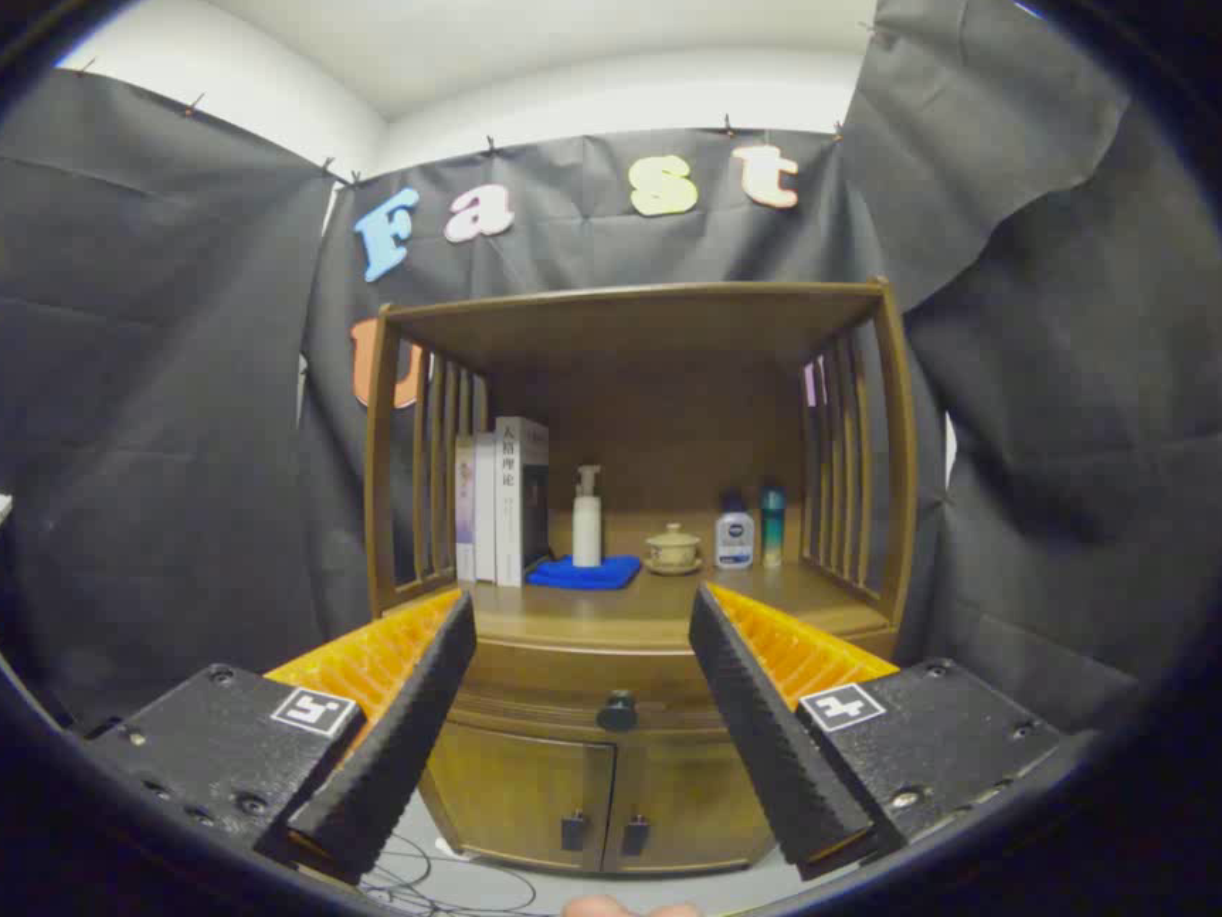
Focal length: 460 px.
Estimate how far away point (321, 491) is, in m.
1.105
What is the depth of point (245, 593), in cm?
80.2
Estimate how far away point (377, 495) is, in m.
0.432
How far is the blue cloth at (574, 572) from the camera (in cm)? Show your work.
True size ≈ 15.1 cm
Endpoints: (530, 572), (637, 572)
Size in the image = 637 − 530 = 107 px
Depth = focal length × true size / size in the image = 460 × 15.1 / 107 = 64.9 cm
